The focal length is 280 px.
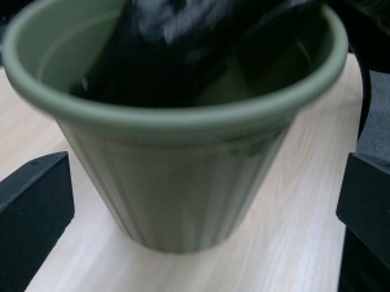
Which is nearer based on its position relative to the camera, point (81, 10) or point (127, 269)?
point (81, 10)

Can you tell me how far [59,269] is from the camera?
0.860 ft

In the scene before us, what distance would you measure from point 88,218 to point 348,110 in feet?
1.293

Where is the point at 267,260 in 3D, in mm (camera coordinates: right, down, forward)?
(70, 112, 278)

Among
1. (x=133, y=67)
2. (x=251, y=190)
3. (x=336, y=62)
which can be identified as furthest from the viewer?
(x=251, y=190)

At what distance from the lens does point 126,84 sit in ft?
0.612

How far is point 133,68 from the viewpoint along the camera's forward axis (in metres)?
0.182

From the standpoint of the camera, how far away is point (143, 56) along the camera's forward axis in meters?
0.178

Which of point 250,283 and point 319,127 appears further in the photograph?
point 319,127

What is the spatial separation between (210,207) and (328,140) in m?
0.256

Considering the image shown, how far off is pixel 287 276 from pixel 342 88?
0.337 meters

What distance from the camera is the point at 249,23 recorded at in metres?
0.183

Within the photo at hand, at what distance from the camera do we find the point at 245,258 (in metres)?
0.278

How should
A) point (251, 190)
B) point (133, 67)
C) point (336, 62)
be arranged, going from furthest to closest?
point (251, 190)
point (133, 67)
point (336, 62)

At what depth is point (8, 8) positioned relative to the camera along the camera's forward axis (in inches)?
83.15

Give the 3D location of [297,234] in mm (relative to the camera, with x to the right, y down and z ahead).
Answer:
(105, 92, 297)

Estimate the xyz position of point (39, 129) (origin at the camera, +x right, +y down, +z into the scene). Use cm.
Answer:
(-22.4, -2.3, 39.0)

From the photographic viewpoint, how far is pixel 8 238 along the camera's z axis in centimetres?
5.6

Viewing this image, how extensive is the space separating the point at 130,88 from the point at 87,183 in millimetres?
187

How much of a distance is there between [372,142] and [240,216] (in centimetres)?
126.8

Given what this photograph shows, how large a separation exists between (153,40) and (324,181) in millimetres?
270

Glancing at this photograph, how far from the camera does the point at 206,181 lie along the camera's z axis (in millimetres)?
175

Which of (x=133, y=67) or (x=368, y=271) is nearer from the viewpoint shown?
(x=133, y=67)
